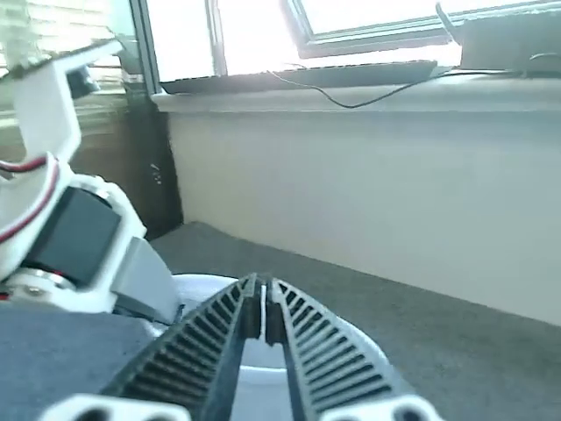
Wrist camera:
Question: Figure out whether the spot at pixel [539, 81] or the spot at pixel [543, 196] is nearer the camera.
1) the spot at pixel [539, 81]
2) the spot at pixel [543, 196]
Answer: 1) the spot at pixel [539, 81]

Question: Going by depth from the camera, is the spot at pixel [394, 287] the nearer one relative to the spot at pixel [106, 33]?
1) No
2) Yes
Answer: 2) Yes

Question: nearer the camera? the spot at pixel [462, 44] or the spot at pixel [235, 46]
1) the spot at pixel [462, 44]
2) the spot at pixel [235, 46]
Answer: 1) the spot at pixel [462, 44]

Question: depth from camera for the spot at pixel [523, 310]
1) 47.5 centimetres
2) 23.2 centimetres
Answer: 1) 47.5 centimetres

